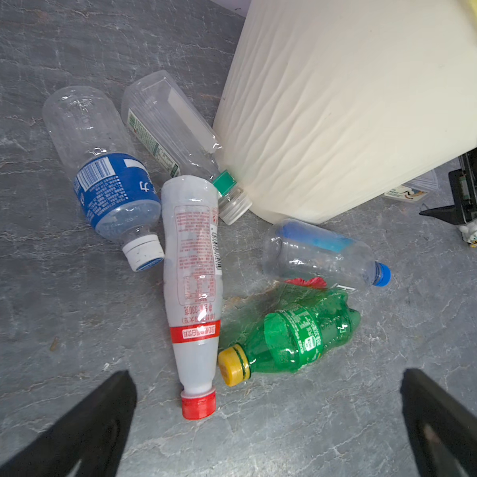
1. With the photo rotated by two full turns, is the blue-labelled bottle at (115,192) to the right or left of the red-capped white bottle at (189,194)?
left
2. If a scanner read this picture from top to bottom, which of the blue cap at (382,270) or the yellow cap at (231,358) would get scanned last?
the yellow cap
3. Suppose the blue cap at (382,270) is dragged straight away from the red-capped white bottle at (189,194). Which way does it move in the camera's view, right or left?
right
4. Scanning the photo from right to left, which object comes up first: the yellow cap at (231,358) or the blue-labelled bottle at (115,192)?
the yellow cap
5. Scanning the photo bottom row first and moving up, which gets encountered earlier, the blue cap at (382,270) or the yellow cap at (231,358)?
the yellow cap
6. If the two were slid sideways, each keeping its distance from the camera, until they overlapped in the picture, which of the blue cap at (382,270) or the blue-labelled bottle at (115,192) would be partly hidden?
the blue cap
